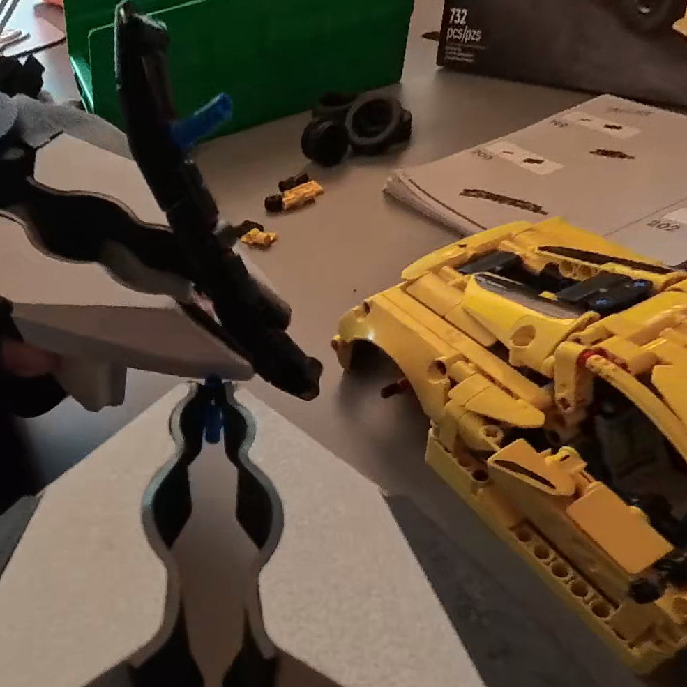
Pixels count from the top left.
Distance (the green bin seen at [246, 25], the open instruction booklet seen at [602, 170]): 29 cm
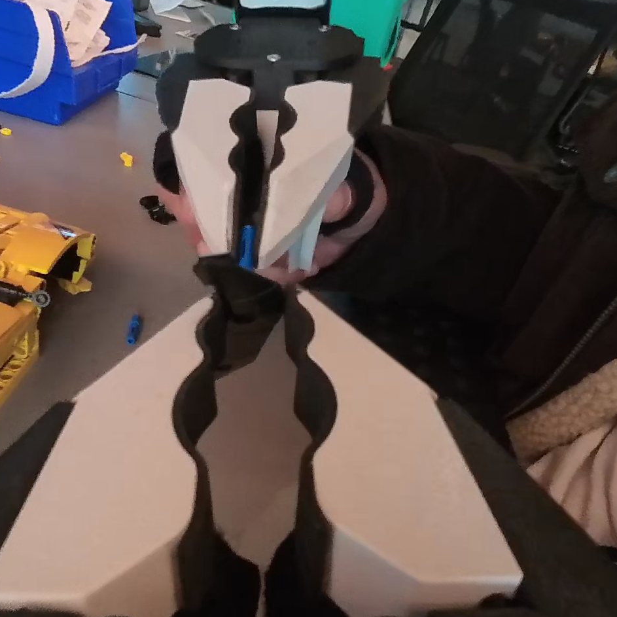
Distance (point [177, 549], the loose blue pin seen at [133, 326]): 25 cm
